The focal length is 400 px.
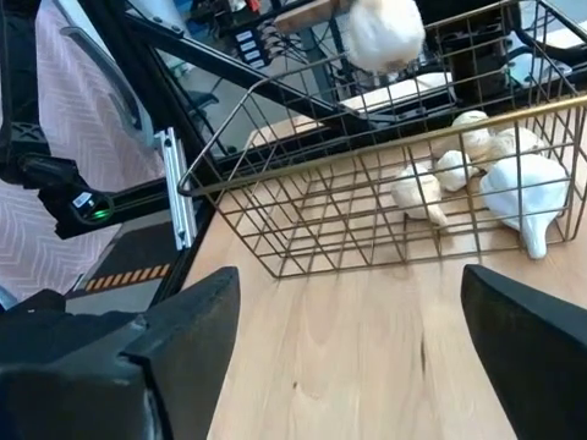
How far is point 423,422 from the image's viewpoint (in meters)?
0.222

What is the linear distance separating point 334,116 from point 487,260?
247 millimetres

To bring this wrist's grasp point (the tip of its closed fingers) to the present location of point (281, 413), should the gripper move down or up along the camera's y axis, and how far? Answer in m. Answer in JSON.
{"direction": "down", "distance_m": 0.110}

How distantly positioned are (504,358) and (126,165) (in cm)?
302.6

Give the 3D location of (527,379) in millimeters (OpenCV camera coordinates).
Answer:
(47, 32, 77)

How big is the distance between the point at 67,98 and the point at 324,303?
2.704 m

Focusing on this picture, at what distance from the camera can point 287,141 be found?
21.07 inches

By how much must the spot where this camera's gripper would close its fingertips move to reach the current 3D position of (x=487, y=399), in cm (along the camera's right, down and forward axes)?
(9.4, 8.2, 10.9)

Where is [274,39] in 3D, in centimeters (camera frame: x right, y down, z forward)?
(-8.1, -78.6, 173.0)

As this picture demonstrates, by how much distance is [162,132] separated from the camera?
48.9 cm

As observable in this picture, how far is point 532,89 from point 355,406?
14.42 inches

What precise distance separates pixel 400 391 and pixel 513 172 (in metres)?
0.172

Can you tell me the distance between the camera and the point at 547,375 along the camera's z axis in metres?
0.071

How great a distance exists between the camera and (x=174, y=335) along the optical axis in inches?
2.71

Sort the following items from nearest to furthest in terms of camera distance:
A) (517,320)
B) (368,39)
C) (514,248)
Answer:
(517,320) < (368,39) < (514,248)

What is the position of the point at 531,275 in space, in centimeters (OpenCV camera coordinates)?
(16.4, 3.8, 26.5)

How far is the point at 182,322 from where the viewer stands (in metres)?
0.073

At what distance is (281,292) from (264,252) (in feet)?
0.228

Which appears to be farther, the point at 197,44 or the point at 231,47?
the point at 231,47

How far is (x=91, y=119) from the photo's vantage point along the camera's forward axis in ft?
8.588

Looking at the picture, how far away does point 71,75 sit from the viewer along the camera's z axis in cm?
251.8

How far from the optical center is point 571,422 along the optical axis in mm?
65

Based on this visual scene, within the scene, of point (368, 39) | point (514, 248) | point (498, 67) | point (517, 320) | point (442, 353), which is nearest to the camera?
point (517, 320)

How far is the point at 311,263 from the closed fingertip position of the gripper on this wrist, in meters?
0.261

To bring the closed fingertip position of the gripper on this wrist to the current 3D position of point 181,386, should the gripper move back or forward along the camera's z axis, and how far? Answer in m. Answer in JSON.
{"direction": "back", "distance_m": 0.037}

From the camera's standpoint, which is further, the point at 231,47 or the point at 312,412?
the point at 231,47

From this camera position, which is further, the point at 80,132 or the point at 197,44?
the point at 80,132
